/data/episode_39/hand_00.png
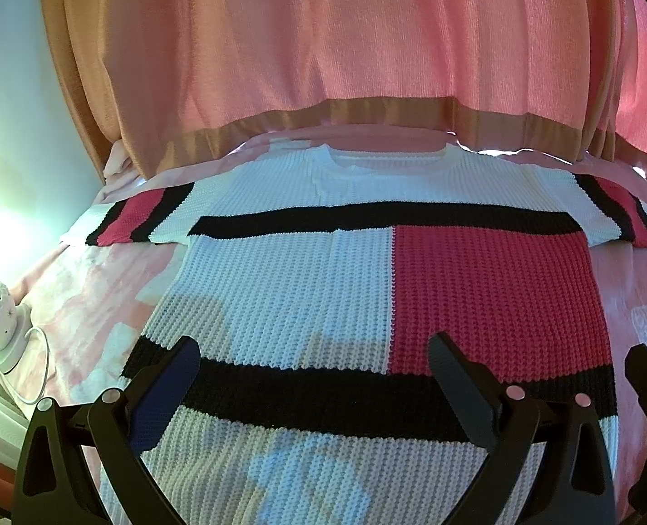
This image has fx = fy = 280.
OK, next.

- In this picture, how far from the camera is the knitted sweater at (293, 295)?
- 24.1cm
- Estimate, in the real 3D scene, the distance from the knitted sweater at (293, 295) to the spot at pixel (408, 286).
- 9.8cm
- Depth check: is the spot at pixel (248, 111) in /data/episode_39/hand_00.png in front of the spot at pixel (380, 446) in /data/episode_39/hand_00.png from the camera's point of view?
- no
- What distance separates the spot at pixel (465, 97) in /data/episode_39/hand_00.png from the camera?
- 35.0cm
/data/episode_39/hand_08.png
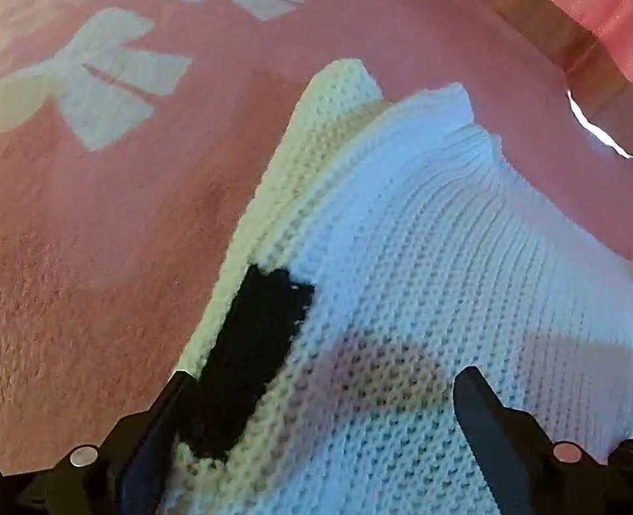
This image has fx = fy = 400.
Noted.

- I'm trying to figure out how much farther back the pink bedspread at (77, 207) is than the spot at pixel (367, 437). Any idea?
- 2.9cm
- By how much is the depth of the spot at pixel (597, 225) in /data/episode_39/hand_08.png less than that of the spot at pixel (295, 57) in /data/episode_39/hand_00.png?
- 9.7cm
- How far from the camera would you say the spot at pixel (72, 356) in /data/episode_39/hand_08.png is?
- 11.6cm
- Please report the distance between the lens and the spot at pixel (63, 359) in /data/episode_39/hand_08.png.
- 11.4cm
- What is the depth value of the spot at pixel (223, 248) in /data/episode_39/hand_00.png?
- 30.2cm
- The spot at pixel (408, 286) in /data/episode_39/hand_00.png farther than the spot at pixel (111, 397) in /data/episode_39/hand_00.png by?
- 16.8cm
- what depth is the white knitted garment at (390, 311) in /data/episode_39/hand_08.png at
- 12.6cm
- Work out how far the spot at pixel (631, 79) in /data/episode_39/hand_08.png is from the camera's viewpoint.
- 30.1cm
